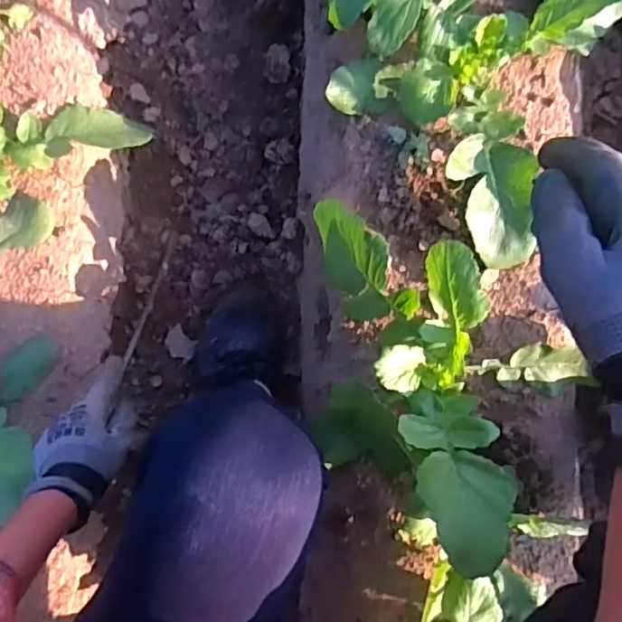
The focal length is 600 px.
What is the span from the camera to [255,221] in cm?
71.5

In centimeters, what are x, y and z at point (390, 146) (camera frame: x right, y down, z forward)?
(7.7, -15.9, 58.2)

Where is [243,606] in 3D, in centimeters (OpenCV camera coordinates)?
(-3.4, 14.7, 30.0)

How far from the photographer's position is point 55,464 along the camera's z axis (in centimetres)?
52.1

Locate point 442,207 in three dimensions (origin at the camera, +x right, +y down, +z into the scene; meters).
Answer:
(0.126, -0.099, 0.578)

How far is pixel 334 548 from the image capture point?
601mm

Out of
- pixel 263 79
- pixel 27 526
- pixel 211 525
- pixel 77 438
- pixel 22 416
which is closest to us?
pixel 211 525

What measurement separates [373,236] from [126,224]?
0.32 metres

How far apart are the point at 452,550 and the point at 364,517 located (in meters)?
0.16

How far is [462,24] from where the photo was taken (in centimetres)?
54.1

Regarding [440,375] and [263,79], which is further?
[263,79]

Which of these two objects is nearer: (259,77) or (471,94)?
(471,94)

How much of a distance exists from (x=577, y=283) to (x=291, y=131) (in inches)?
19.05

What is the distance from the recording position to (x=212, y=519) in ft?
0.93

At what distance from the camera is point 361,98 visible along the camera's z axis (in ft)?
1.88

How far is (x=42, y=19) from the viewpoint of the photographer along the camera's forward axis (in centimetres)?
63.7

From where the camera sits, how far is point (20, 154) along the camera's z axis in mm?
627

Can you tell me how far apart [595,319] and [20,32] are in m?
0.64

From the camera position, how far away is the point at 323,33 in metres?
0.64

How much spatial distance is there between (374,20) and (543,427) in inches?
15.79

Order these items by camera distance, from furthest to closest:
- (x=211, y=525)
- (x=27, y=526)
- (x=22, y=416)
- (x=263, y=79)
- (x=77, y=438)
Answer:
(x=263, y=79) > (x=22, y=416) > (x=77, y=438) > (x=27, y=526) > (x=211, y=525)

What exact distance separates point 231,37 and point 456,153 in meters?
0.34
